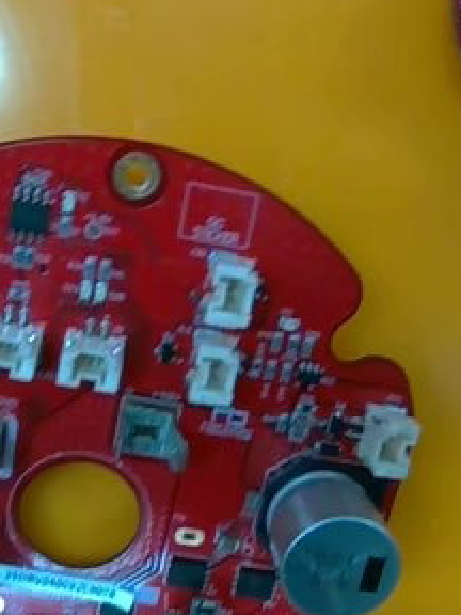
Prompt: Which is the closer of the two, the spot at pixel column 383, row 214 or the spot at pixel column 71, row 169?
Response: spot at pixel column 71, row 169

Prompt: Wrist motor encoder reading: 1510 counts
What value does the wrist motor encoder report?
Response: The wrist motor encoder reports 1510 counts.

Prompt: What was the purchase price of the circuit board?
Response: The purchase price of the circuit board cannot be determined from the photo.

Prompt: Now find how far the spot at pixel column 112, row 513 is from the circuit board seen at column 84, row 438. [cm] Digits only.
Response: 1.5

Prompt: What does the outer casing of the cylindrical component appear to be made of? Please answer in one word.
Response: Metal

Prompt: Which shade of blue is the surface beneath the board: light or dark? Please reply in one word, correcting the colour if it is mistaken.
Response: Yellow

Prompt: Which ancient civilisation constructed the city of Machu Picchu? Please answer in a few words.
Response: The Inca civilisation

